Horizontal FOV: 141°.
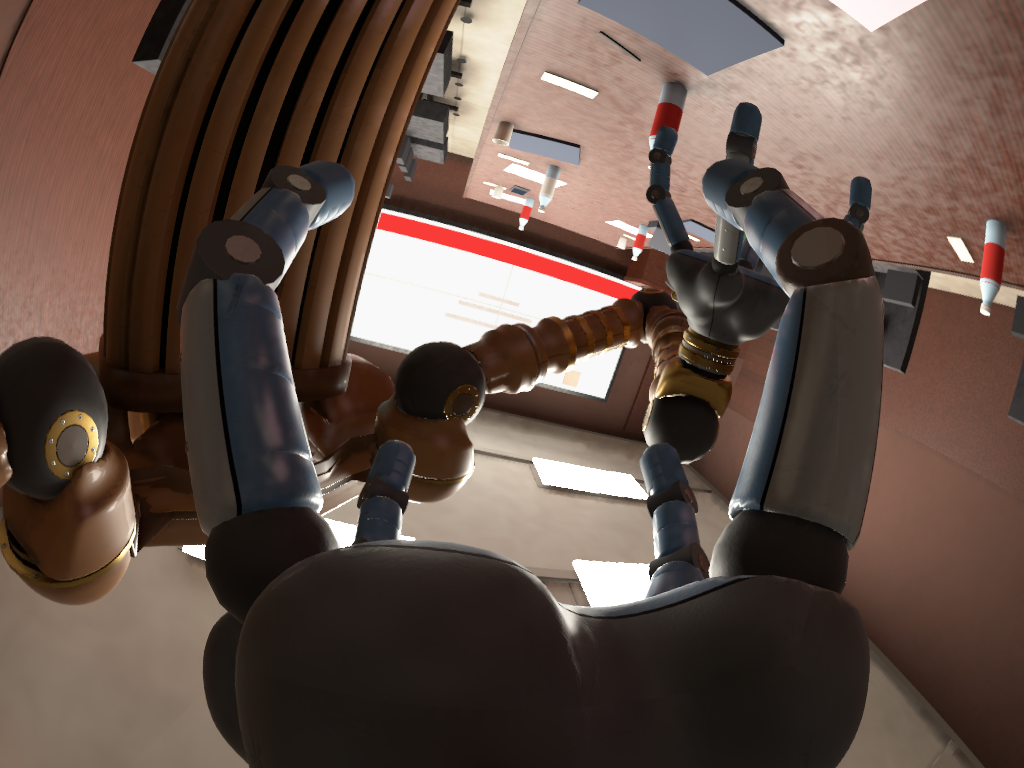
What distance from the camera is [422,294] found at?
16.918ft

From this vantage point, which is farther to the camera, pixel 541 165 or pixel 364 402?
pixel 541 165

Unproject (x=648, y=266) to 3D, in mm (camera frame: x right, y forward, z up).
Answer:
(1704, 4854, 1467)

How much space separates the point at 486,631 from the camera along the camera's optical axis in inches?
1.12

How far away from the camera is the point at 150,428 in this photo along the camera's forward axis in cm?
35.3

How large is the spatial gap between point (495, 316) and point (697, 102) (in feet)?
14.934

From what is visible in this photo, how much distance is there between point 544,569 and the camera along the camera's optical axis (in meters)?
2.892

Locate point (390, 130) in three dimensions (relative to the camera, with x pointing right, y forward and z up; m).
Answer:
(-0.157, 0.451, 0.327)

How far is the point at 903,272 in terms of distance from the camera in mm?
1505

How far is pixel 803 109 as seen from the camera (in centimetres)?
68.5

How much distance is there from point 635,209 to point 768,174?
2634mm

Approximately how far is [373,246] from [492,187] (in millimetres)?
2410

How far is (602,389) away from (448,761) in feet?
19.930

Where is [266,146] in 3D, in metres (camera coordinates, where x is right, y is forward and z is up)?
(-0.260, 0.335, 0.251)

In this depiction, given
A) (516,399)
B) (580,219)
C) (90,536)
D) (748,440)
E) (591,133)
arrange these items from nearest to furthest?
(90,536)
(591,133)
(580,219)
(748,440)
(516,399)

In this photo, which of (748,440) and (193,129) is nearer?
(193,129)

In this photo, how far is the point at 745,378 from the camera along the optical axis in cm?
501.0

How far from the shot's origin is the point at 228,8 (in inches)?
8.73

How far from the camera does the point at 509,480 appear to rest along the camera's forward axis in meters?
4.244

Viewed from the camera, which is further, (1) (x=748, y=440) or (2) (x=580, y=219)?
(1) (x=748, y=440)

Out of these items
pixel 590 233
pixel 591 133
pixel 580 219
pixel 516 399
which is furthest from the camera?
pixel 516 399

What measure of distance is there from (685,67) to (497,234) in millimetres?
4526

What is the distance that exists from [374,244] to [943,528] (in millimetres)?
6845
